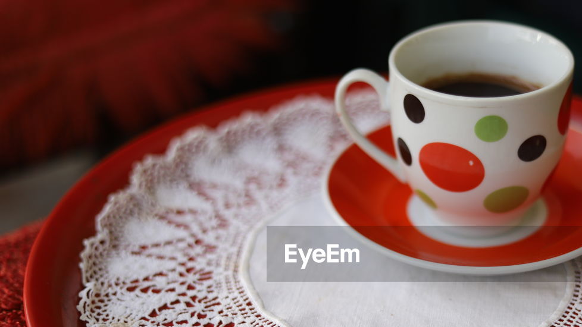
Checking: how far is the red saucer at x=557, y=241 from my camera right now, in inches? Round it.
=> around 17 inches
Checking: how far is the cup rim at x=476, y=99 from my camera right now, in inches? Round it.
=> around 16 inches
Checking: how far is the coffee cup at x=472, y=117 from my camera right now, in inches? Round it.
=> around 16 inches
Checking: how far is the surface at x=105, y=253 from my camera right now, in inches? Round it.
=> around 18 inches
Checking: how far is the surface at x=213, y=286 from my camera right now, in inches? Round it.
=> around 17 inches
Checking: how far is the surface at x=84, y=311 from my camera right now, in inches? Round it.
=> around 17 inches
